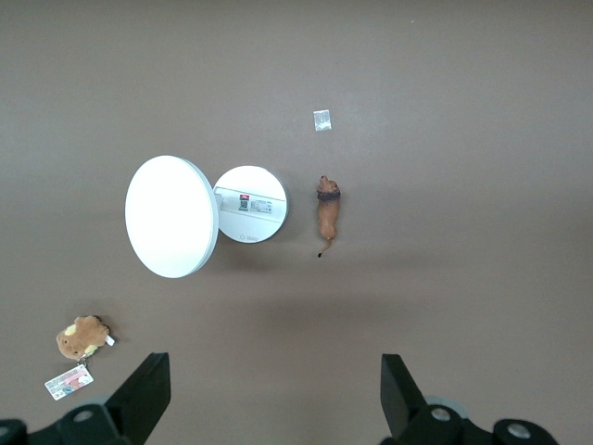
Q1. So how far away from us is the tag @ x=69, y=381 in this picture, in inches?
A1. ~25.2in

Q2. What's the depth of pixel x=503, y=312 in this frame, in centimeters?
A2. ~57.1cm

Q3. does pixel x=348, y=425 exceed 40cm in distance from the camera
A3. yep

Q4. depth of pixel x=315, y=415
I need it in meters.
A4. ~0.617m

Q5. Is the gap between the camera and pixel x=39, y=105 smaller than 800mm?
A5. yep

